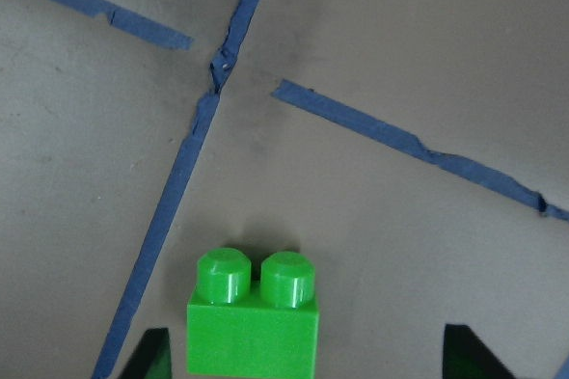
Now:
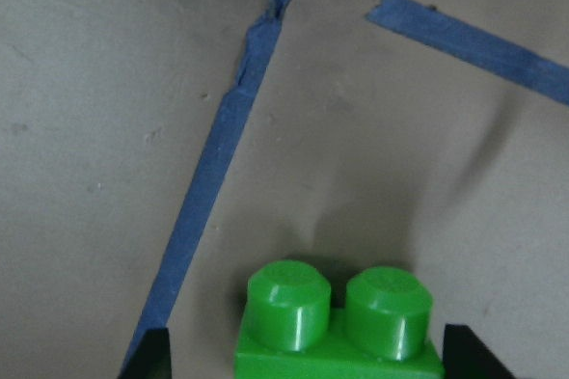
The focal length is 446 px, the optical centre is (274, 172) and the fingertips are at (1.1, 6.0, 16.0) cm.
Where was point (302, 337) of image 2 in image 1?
[232, 293]
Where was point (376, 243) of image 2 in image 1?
[282, 236]
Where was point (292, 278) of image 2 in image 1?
[226, 257]
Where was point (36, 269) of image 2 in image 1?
[52, 255]
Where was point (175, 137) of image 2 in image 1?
[151, 166]
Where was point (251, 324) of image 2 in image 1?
[199, 287]
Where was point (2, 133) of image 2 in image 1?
[34, 162]
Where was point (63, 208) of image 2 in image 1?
[73, 213]
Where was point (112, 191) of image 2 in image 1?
[108, 201]
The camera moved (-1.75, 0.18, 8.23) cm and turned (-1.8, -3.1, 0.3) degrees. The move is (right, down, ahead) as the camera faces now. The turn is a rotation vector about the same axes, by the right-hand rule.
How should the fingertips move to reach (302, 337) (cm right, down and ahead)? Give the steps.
In image 1: (232, 293)
Lens distortion: small
Corrected for the turn = (232, 293) rotated by (1.8, 3.1, -0.3) degrees = (257, 278)
Parallax in y = 278 − 337 = -59 px
Pixels from centre = 278 − 172 = 106 px
Depth = (focal length × move down − pixels from centre × move ahead) ÷ parallax = (446 × 0.18 − 106 × 8.23) ÷ (-59) = (80.28 − 872.38) ÷ (-59) = -792.1 ÷ (-59) = 13.4 cm
Right of the camera = (x − centre x) × depth ÷ focal length = (302 − 274) × 13.4 ÷ 446 = 0.8 cm
Down from the camera = (y − centre y) × depth ÷ focal length = (337 − 172) × 13.4 ÷ 446 = 5.0 cm
Offset = (right, down, depth) − fingertips = (0.8, 5.0, 13.4) − (1.1, 6.0, 16.0) = (-0.3, -1.0, -2.6) cm
If I closed now, would that point be between the fingertips? maybe
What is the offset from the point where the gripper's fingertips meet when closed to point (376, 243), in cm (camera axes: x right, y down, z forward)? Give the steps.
In image 1: (282, 236)
Lens distortion: small
Corrected for the turn = (282, 236) rotated by (1.8, 3.1, -0.3) degrees = (306, 222)
Parallax in x = 306 − 376 = -70 px
Pixels from centre = 306 − 274 = 32 px
Depth = (focal length × move right − pixels from centre × move ahead) ÷ parallax = (446 × (-1.75) − 32 × 8.23) ÷ (-70) = (-780.5 − 263.36) ÷ (-70) = -1043.86 ÷ (-70) = 14.9 cm
Right of the camera = (x − centre x) × depth ÷ focal length = (376 − 274) × 14.9 ÷ 446 = 3.4 cm
Down from the camera = (y − centre y) × depth ÷ focal length = (243 − 172) × 14.9 ÷ 446 = 2.4 cm
Offset = (right, down, depth) − fingertips = (3.4, 2.4, 14.9) − (1.1, 6.0, 16.0) = (2.3, -3.6, -1.1) cm
If I closed now, would that point be between the fingertips? no
